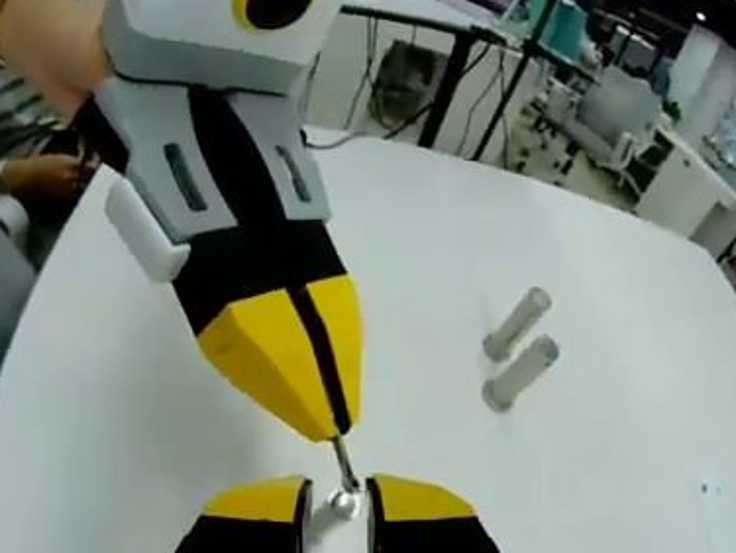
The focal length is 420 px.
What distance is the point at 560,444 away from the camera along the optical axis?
0.883ft

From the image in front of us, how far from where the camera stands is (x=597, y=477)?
0.26 m

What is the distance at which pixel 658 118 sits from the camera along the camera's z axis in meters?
2.19

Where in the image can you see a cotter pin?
(342,455)

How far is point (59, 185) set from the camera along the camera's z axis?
0.53 m

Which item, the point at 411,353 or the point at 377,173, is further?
the point at 377,173

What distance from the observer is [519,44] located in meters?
1.79

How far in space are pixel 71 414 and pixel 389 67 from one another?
255.8cm

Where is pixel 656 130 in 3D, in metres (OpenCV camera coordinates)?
(2.421, -1.223, 2.696)

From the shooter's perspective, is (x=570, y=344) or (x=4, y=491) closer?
(x=4, y=491)

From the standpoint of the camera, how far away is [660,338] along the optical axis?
1.377ft

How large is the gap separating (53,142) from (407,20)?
69.5 centimetres

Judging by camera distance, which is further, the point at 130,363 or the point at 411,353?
the point at 411,353

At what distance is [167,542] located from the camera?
15.4 centimetres

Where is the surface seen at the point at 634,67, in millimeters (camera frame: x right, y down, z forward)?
(3605, -2776, 4178)

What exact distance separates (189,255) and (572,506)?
0.28m

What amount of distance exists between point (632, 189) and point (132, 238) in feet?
13.48

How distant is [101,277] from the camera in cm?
24.7
